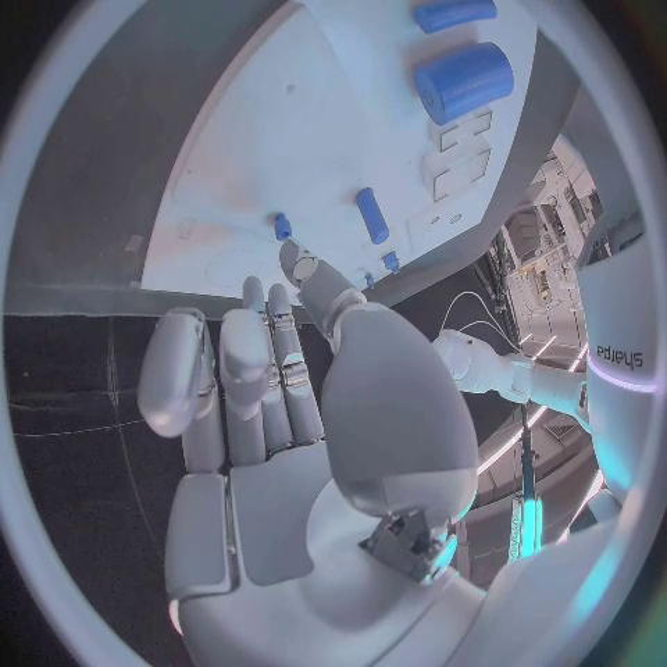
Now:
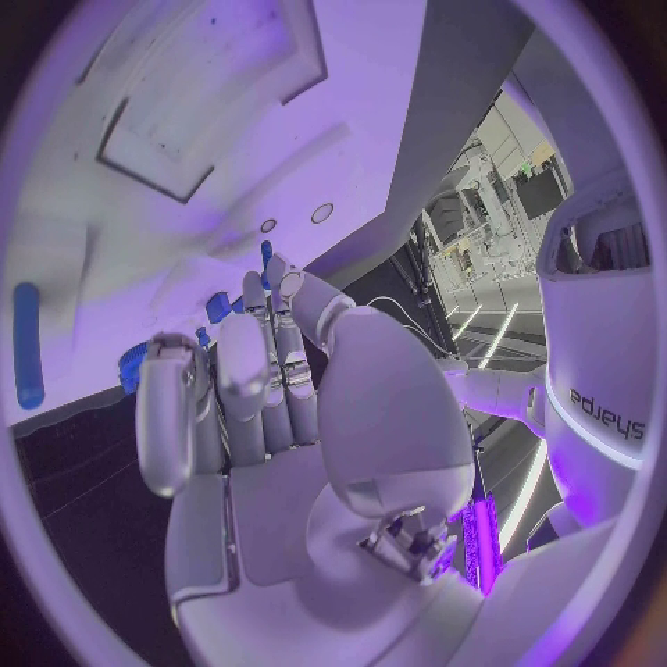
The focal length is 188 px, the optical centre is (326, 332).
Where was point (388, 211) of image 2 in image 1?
[482, 223]
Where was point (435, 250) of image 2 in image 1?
[512, 268]
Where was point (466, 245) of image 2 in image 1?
[543, 265]
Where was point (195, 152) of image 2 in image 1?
[444, 188]
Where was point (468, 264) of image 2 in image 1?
[545, 287]
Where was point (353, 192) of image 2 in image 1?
[468, 210]
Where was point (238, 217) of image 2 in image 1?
[426, 212]
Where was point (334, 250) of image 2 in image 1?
[445, 245]
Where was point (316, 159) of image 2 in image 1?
[460, 194]
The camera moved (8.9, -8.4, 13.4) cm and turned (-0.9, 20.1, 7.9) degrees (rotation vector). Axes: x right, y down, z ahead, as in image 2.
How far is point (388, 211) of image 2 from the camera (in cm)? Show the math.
In image 1: (482, 223)
Lens distortion: too large to triangulate
Depth ~ 25.1 cm
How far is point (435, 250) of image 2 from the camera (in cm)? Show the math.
In image 1: (512, 268)
Lens distortion: too large to triangulate
Depth ~ 287.6 cm
